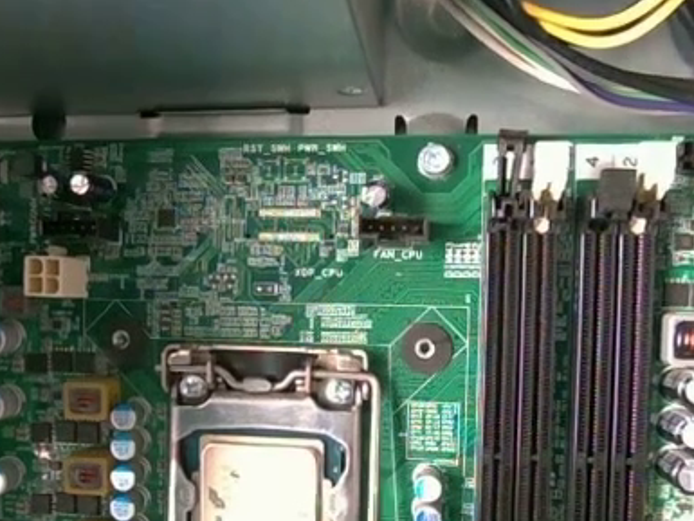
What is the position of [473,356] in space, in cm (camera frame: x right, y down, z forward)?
(3.0, 2.3, 16.9)

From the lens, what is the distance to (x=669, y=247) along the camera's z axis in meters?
0.17

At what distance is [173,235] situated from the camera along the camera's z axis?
0.18 m

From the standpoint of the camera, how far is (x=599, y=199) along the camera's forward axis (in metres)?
0.15

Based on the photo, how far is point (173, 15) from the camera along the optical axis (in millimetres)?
126

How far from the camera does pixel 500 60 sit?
182 mm

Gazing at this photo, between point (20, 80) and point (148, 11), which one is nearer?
point (148, 11)

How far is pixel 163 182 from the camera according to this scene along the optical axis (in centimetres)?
18.1

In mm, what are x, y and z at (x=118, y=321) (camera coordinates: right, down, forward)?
(-58, 16, 180)

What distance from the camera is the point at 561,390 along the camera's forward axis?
0.16m

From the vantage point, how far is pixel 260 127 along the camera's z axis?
0.19 m

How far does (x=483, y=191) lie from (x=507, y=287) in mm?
23

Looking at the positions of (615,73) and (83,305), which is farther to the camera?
(83,305)

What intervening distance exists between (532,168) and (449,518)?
0.08 m

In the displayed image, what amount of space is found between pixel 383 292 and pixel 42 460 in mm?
99

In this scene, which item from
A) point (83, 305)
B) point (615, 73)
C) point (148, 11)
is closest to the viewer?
point (148, 11)

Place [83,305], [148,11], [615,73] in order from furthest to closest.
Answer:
[83,305]
[615,73]
[148,11]

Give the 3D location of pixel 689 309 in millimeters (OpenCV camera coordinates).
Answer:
(78, 11, 164)

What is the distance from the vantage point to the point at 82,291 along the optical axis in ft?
0.58

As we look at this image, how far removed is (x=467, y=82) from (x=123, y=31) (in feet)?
0.28

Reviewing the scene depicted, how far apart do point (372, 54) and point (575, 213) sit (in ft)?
0.19

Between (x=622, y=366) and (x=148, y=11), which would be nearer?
(x=148, y=11)

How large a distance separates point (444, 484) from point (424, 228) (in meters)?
0.06
